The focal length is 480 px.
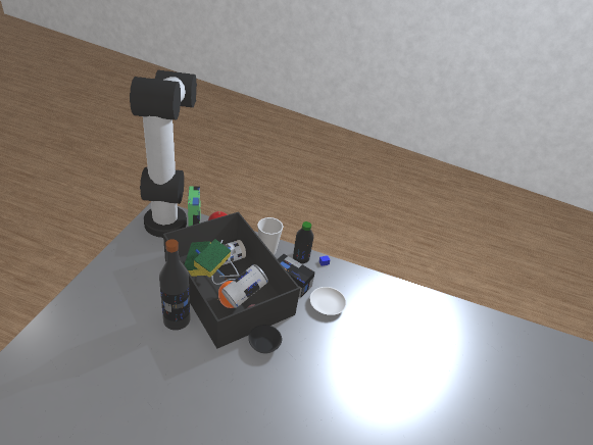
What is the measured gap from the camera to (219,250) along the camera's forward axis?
1456 mm

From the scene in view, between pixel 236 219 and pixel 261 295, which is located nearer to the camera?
pixel 261 295

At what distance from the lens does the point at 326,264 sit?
5.373ft

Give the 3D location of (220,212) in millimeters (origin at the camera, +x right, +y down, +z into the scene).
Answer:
(-261, -33, 1674)

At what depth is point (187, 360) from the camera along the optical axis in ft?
4.25

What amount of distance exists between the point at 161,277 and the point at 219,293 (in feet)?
0.70

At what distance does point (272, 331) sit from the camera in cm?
138.1

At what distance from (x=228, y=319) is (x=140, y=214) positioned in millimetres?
645

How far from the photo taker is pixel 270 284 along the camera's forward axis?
153.9 cm

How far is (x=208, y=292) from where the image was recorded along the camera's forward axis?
58.40 inches

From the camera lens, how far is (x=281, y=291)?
1488 mm

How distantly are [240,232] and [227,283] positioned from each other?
261 mm

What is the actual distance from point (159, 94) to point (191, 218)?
0.41 metres

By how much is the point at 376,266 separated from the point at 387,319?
1.45 meters

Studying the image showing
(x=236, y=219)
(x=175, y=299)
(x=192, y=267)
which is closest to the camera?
(x=175, y=299)

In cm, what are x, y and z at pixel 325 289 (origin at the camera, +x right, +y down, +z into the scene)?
(9.1, 21.3, 153.4)

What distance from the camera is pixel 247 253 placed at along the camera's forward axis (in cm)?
163.3

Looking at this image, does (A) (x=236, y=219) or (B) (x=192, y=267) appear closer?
(B) (x=192, y=267)

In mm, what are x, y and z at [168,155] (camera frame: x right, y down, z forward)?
(-391, -204, 1484)

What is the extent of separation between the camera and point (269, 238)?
1572mm

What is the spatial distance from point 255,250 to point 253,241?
0.103 ft

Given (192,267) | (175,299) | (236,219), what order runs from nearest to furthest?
1. (175,299)
2. (192,267)
3. (236,219)
